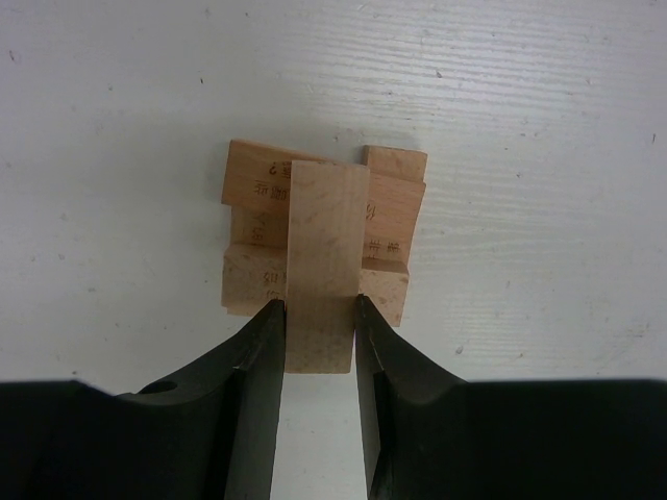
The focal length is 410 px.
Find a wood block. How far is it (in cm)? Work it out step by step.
Pixel: (329, 192)
Edges: (319, 372), (331, 162)
Span in the image = √((331 − 319)² + (372 − 162)²) = 210 px
Actual span ≈ 7.4 cm
Distance from the camera = focal length × actual span ÷ span in the image = 410 × 7.4 ÷ 210 = 14.4 cm
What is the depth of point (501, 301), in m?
0.202
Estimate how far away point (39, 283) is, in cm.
19.3
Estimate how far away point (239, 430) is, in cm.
7.0
